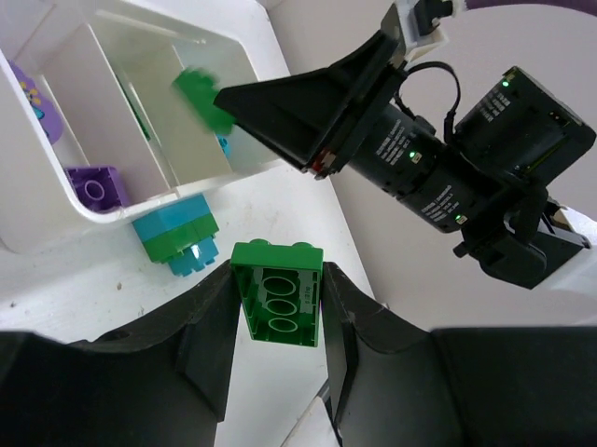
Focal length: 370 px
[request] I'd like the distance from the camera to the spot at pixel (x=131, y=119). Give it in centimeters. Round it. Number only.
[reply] 25
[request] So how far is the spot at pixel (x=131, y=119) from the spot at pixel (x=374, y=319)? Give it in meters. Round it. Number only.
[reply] 0.23
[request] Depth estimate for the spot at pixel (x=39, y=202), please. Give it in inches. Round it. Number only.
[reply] 7
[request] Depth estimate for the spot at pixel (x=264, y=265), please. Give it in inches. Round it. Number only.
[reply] 5
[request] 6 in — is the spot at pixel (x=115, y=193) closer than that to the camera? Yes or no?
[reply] no
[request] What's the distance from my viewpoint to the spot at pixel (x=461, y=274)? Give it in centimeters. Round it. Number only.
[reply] 74
